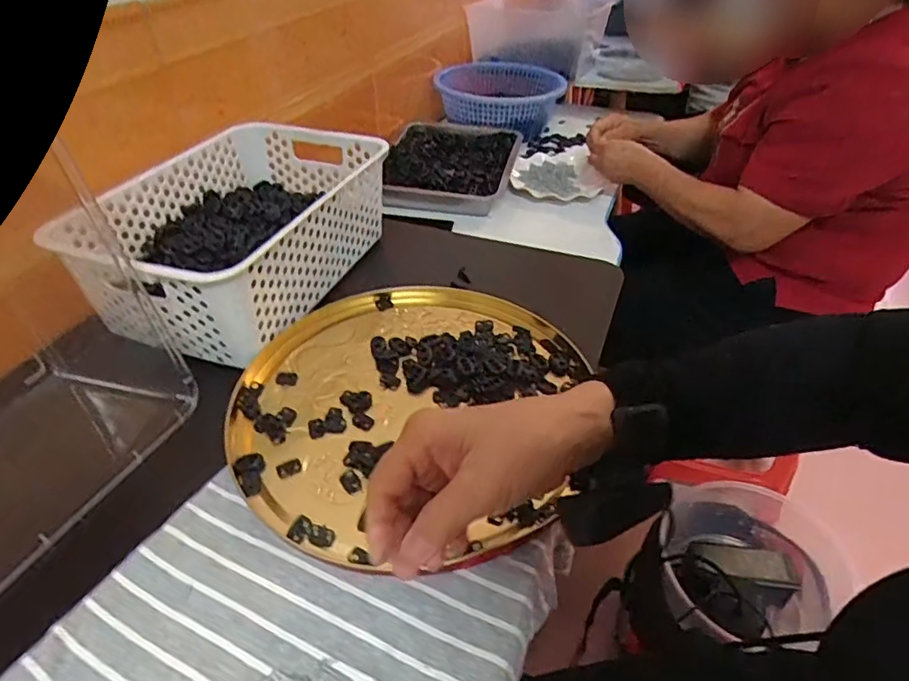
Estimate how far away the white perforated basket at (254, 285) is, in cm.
59.0
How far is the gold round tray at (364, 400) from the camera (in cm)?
47.4
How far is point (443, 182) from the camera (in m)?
1.034
